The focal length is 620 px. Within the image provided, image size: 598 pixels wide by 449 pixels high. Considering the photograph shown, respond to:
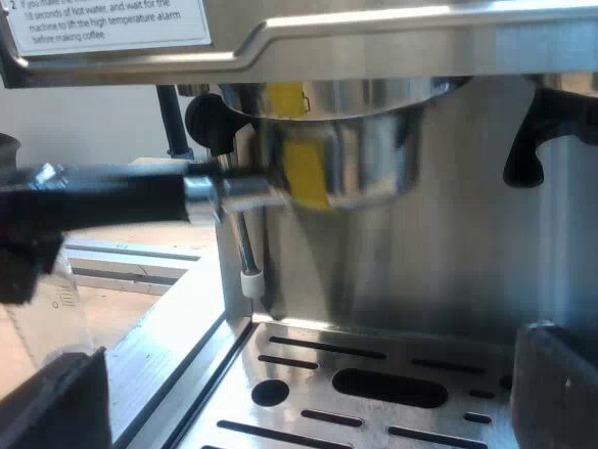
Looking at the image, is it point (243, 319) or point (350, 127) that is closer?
point (350, 127)

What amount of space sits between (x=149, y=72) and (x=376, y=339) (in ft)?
0.65

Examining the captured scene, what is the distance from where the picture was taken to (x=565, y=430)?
3.46 inches

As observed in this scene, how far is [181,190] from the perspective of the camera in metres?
0.24

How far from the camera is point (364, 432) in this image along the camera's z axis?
277 mm

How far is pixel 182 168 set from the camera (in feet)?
0.81

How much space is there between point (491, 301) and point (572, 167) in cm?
7.7

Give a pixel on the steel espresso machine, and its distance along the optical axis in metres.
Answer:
(394, 23), 0.155 metres

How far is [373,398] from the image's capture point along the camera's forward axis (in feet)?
0.97

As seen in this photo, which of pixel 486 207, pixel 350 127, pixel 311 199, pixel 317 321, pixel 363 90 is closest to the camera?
pixel 363 90

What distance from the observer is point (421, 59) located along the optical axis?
0.16 metres

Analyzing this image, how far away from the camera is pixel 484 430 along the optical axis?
0.27 meters

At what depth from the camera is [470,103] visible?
0.27 metres

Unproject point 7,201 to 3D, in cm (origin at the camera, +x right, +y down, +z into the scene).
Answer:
(-10.7, -0.8, 23.1)

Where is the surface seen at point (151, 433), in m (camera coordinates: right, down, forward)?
(-0.070, 0.100, 0.298)

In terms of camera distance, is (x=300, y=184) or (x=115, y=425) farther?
(x=115, y=425)

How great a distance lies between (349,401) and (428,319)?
0.208 ft

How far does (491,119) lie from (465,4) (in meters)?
0.13
